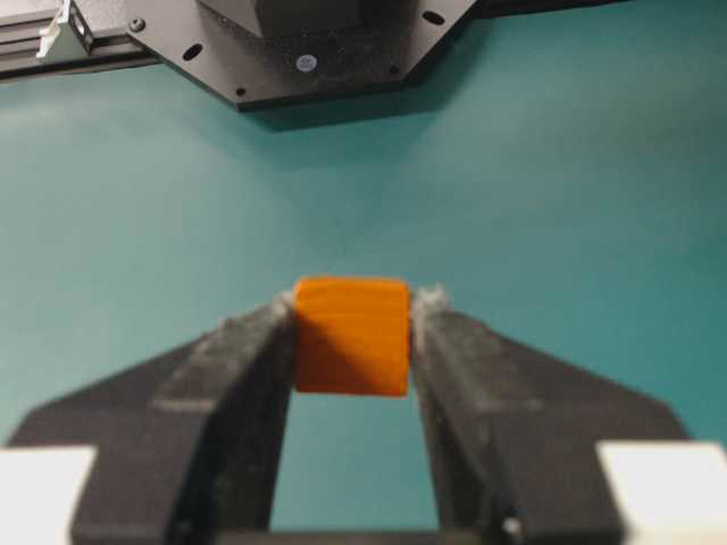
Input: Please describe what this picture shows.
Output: The picture shows a dark two-fingered gripper holding an orange block above a teal surface, with a black metal mounting plate and rail at the top edge.
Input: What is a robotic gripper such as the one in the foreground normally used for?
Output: It is normally used for grasping, holding and moving objects.
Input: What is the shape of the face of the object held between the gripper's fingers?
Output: Roughly square
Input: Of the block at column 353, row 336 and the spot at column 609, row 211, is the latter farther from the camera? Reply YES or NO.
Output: YES
